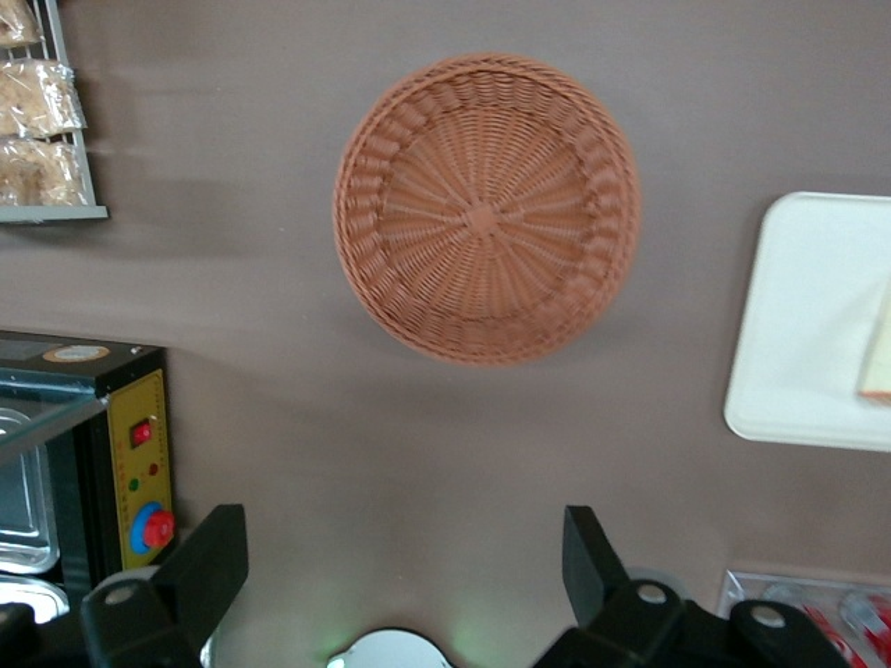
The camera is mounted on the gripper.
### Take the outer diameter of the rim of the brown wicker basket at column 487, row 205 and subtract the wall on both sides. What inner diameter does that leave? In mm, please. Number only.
276

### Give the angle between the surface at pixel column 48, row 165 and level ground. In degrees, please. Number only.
7

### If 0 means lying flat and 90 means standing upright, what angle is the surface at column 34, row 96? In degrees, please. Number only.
4

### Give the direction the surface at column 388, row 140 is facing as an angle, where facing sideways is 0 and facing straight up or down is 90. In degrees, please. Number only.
32

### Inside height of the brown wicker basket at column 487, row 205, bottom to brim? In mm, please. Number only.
48

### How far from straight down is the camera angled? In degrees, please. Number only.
15

